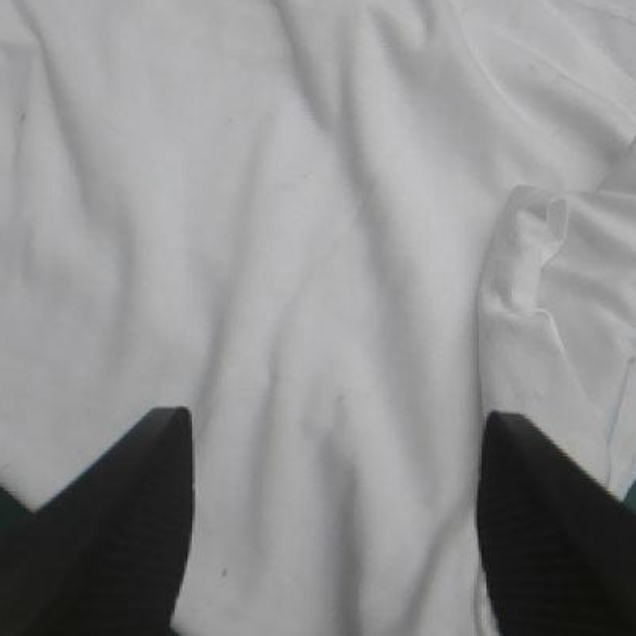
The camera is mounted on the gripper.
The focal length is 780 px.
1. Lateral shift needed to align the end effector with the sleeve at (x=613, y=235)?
4.5 inches to the right
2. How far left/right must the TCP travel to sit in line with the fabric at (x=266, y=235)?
1.1 inches to the left
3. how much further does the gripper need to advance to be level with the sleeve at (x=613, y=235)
7.9 inches
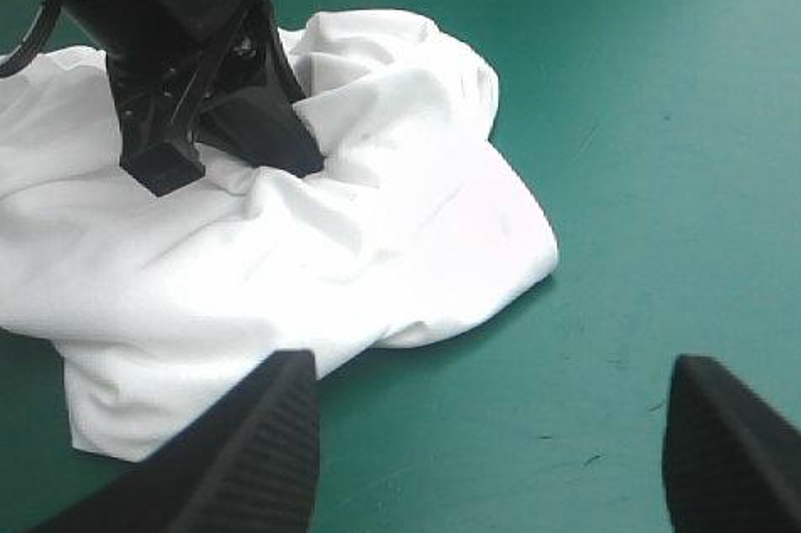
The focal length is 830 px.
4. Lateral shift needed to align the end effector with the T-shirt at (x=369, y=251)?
1.9 inches to the left
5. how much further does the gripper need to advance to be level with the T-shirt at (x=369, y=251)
8.2 inches
